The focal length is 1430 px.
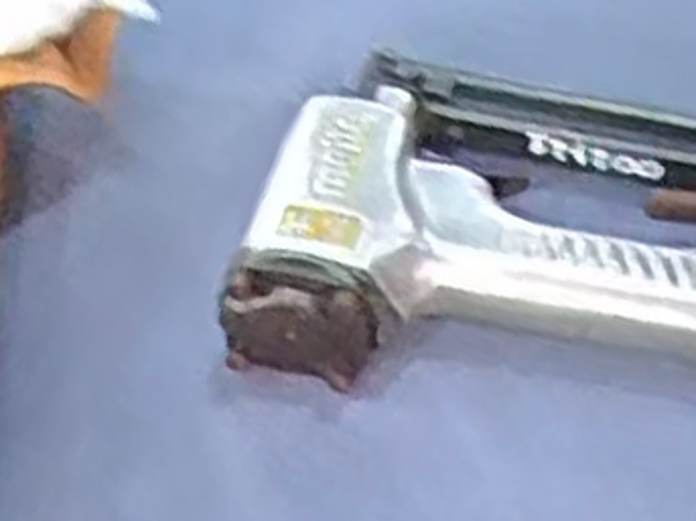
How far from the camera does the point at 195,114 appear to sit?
20.75 inches

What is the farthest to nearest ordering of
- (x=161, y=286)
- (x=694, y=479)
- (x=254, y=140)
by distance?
1. (x=254, y=140)
2. (x=161, y=286)
3. (x=694, y=479)

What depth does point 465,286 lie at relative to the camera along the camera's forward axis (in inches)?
17.15

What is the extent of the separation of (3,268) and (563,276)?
17.9 cm

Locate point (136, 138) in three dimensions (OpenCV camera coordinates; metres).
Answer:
(-0.074, -0.043, 0.515)

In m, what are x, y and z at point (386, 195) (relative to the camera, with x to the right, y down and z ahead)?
(0.012, -0.020, 0.436)

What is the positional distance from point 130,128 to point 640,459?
0.713 feet

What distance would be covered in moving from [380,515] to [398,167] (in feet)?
0.36

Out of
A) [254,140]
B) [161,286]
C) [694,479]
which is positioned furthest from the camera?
[254,140]

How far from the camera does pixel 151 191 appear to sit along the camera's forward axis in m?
0.50

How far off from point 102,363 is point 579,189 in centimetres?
17.1

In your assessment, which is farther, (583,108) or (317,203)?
(583,108)

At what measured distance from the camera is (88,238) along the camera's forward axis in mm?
482

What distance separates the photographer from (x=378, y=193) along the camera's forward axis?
17.18 inches

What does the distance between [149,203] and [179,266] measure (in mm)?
32

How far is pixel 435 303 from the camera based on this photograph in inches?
17.10

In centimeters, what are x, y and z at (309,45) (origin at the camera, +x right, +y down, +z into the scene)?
(-1.5, -8.3, 55.4)

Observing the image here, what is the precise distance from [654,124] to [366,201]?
0.12 m

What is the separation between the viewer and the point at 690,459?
0.42 meters

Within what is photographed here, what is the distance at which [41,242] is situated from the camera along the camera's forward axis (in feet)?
1.57

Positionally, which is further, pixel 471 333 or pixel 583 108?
pixel 583 108

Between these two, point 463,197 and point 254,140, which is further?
point 254,140

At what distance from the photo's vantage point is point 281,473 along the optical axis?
1.380 ft
